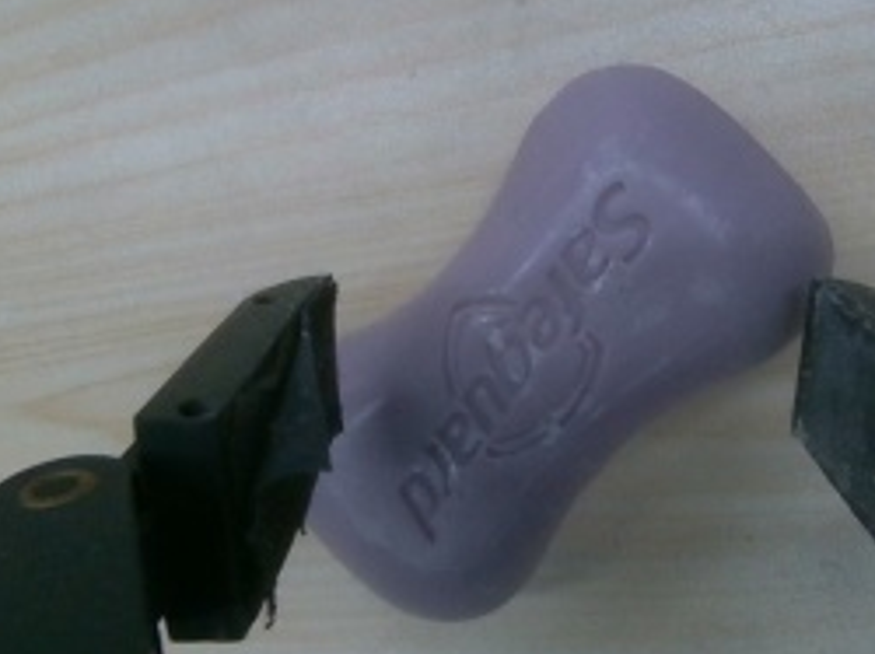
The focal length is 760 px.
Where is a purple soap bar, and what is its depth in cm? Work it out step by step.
Pixel: (621, 285)
Endpoints: (336, 553), (750, 140)
Size in the image = √((750 − 336)² + (553 − 140)²) = 585 px
Actual size ≈ 8.6 cm
Distance from the camera = focal length × actual size ÷ size in the image = 760 × 8.6 ÷ 585 = 11.2 cm
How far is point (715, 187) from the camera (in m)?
0.11
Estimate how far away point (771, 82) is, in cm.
12.8
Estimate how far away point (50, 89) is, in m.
0.15
